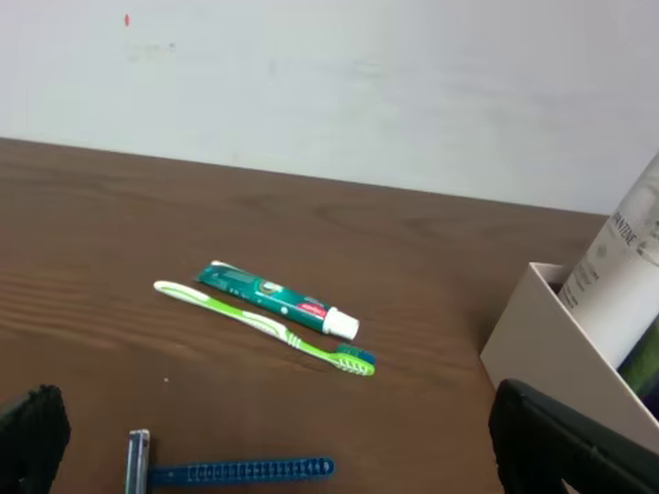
If the camera pans right, does the white tube seen at (645, 250) leave the frame earlier or later than whatever is at the centre right now?
Later.
If this image were spun half a turn, would the gripper appear right of the white tube seen at (645, 250)?
Yes.
If a ripple spread out evenly in all directions from the camera, which object would it pass first, the white tube seen at (645, 250) or the green toothpaste tube seen at (287, 302)?
The white tube.
